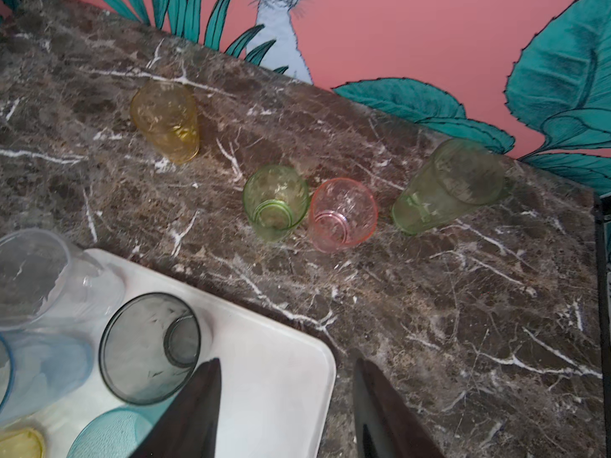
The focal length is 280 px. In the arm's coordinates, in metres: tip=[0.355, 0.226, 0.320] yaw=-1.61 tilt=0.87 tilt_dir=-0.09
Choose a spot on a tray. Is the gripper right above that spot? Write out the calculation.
Tray: at (278, 366)
Going straight down, the gripper lands at: (268, 353)
Gap right in the image ≈ 0.014 m
Gap up in the image ≈ -0.014 m
Image right, in the arm's axes = (cos(yaw), sin(yaw)) = (cos(-1.61), sin(-1.61)) = (-0.039, -0.999)
Image up, in the arm's axes = (-sin(yaw), cos(yaw)) = (0.999, -0.039)
Move = gap right × image right + gap up × image up = 0.014 × (-0.039, -0.999) + (-0.014) × (0.999, -0.039) = (-0.015, -0.013) m
Goal = tip + move = (0.355, 0.226) + (-0.015, -0.013) = (0.340, 0.213) m
Length of the move = √((-0.015)² + (-0.013)²) = 0.01985 m
Lined up (within 0.02 m)? 0.01985 < 0.02, so yes
